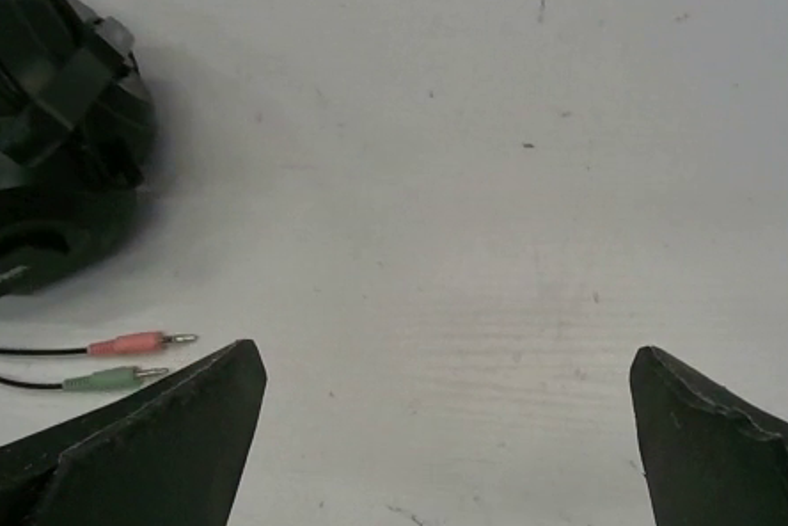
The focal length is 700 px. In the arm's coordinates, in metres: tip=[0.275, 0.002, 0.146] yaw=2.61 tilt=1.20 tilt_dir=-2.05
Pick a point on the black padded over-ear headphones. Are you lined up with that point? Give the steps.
Black padded over-ear headphones: pixel (22, 194)
Where the gripper would land if lowered vertically: (505, 429)
Offset right in the picture ≈ -0.173 m
Offset up in the picture ≈ 0.079 m
Picture right, in the arm's axes = (cos(yaw), sin(yaw)) = (cos(2.61), sin(2.61)) = (-0.862, 0.507)
Picture up, in the arm's axes = (-sin(yaw), cos(yaw)) = (-0.507, -0.862)
Move = offset right × picture right + offset up × picture up = -0.173 × (-0.862, 0.507) + 0.079 × (-0.507, -0.862) = (0.109, -0.156) m
Target = tip + move = (0.275, 0.002) + (0.109, -0.156) = (0.384, -0.154) m
Distance to move = √(0.109² + (-0.156)²) = 0.190 m
Lined up (within 0.02 m)? 0.190 ≥ 0.02, so no
